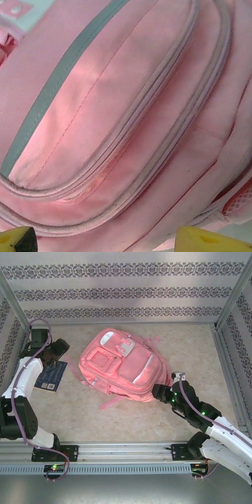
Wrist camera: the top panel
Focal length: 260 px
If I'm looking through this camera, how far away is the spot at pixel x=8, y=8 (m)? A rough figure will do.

Approximately 0.29 meters.

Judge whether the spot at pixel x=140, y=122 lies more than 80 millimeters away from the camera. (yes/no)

Yes.

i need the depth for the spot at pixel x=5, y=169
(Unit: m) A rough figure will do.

Approximately 0.18 meters.

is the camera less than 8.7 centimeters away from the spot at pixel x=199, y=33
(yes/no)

No.

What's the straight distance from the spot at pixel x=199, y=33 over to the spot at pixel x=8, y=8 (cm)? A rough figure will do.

Approximately 21 centimeters.

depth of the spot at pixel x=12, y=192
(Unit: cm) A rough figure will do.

Approximately 17 centimeters.

